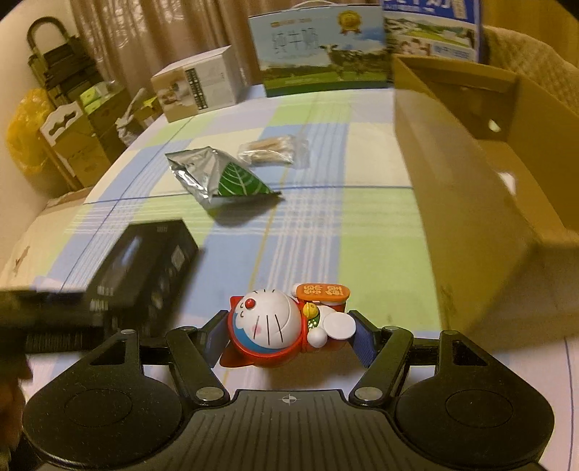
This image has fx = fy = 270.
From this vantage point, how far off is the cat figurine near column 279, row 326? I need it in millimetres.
I'd say 115 millimeters.

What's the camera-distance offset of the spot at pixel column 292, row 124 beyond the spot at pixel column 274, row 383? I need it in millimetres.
Close to 246 millimeters.

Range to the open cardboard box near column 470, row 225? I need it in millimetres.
The camera is 125 millimeters from the open cardboard box near column 470, row 225.

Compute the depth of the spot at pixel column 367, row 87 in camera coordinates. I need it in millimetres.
Close to 489 millimeters.

